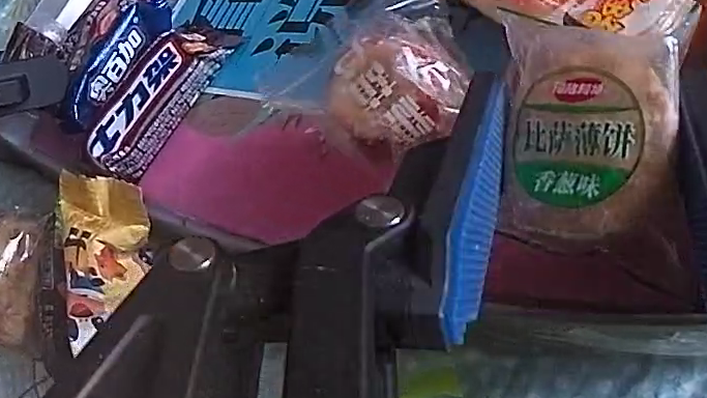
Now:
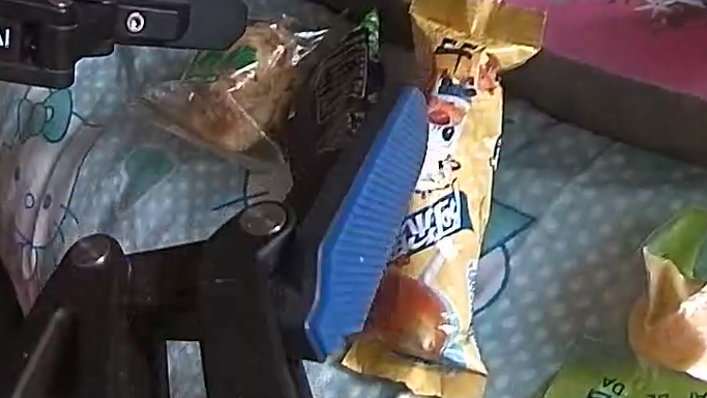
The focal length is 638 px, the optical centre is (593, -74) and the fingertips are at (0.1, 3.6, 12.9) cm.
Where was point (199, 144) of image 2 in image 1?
out of view
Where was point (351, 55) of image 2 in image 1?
[48, 244]
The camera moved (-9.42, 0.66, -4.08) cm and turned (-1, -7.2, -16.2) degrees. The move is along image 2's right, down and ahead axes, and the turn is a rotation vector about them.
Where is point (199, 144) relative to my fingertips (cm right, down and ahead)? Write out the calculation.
In image 1: out of view, so can't triangulate
Depth by eye ~ 17.1 cm
Right of the camera ~ -13.0 cm
Down from the camera ~ 7.2 cm
Offset = (right, down, depth) - fingertips = (-13.0, 7.2, 17.1) - (0.1, 3.6, 12.9) = (-13.1, 3.6, 4.2) cm
Would closing now pinch that exact spot? no
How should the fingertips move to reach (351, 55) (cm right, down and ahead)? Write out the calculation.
In image 1: (48, 244)
Lens distortion: too large to triangulate
Depth by eye ~ 18.3 cm
Right of the camera ~ -7.4 cm
Down from the camera ~ 4.0 cm
Offset = (right, down, depth) - fingertips = (-7.4, 4.0, 18.3) - (0.1, 3.6, 12.9) = (-7.5, 0.4, 5.4) cm
Would closing now pinch that exact spot? no
